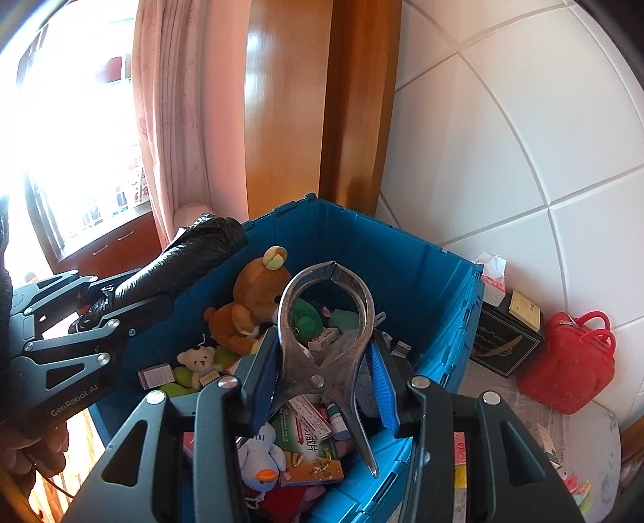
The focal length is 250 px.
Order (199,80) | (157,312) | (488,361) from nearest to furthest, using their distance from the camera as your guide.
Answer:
(157,312) → (488,361) → (199,80)

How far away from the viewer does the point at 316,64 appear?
1.352ft

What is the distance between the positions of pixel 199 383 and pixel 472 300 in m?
0.439

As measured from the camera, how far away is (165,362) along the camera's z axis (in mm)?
343

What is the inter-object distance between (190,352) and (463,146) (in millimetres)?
701

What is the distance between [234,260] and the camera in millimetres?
418

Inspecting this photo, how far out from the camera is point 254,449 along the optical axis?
246 millimetres

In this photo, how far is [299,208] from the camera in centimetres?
51.4

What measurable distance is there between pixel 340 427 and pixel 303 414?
2.35 inches

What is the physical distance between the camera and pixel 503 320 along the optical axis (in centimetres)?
45.5

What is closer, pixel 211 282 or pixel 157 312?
pixel 157 312

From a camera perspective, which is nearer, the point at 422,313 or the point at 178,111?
the point at 422,313

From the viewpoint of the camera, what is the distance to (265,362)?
9.0 cm

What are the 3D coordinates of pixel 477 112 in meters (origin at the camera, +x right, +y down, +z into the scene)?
(0.355, -0.363, 0.388)

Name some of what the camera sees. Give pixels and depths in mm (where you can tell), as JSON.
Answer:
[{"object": "pink curtain", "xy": [173, 141], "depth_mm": 908}, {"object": "black box", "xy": [507, 342], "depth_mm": 463}, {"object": "red handbag", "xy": [572, 362]}, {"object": "blue crate", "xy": [407, 262], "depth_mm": 481}, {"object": "brown teddy bear", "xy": [250, 306], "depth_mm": 380}]

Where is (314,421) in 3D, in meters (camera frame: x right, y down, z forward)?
(-0.011, 0.218, 0.312)

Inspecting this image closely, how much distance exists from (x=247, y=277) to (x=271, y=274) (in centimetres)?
3.9

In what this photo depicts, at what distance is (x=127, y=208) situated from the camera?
1.109m
